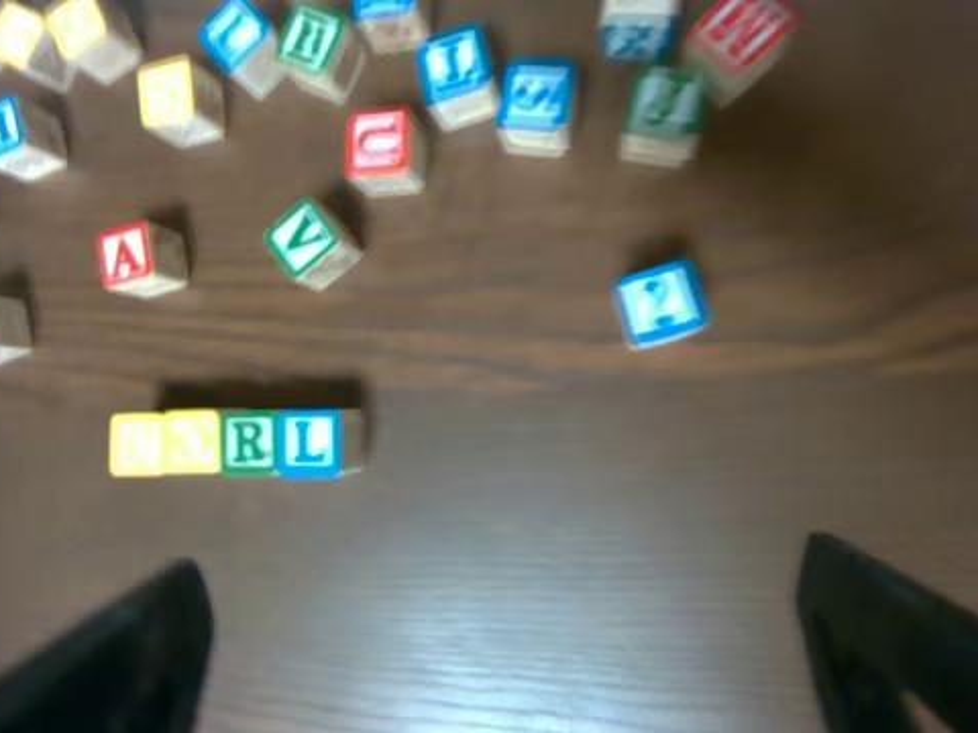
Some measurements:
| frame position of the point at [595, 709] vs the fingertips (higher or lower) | lower |
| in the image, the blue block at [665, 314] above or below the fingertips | above |
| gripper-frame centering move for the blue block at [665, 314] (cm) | right 7.4, down 2.5 |
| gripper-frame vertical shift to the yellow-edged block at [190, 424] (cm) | down 8.7 |
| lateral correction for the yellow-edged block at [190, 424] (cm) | left 14.3 |
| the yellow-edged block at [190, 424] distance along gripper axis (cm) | 20.3 |
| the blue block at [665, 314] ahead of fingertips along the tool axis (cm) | 19.0 |
